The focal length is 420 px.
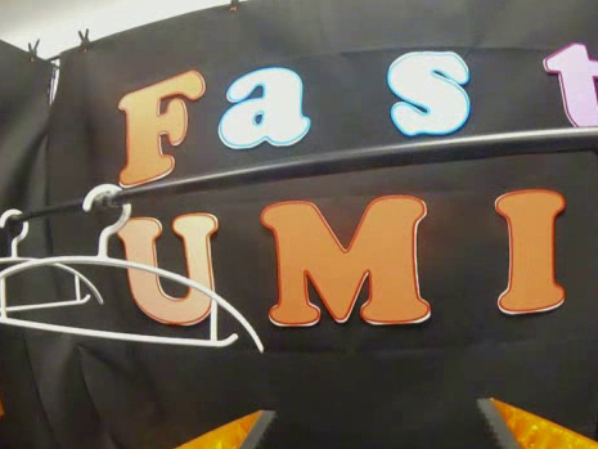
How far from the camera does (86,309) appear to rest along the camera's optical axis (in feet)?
3.425

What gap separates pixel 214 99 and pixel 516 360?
1.042m

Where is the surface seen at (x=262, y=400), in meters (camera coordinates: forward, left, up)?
(0.953, 0.105, -0.500)

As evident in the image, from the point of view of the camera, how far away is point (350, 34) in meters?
0.968

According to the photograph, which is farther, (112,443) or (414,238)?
(112,443)

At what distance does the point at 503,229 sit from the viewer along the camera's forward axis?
813 millimetres

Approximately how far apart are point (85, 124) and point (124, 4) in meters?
0.475

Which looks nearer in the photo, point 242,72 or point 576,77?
point 576,77

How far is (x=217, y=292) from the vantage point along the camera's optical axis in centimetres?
98.3

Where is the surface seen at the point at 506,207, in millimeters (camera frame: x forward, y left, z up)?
(811, -446, 44)

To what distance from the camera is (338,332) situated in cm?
89.9

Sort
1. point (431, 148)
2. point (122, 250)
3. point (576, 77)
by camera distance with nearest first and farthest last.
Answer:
point (431, 148)
point (576, 77)
point (122, 250)

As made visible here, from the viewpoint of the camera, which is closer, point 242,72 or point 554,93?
point 554,93

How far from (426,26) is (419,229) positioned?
60.4cm

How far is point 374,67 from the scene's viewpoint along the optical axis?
3.080 feet

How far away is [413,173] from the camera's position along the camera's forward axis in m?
0.886

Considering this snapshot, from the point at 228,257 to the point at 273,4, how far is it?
808 millimetres

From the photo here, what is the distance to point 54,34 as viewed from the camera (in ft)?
3.547

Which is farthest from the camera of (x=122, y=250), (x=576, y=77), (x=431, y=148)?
(x=122, y=250)

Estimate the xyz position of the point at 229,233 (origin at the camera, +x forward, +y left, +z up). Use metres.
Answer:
(0.987, 0.169, -0.024)

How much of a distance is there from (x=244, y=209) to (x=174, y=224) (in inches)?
7.84

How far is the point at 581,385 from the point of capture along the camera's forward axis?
2.344 feet

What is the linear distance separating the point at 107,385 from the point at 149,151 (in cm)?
76.6
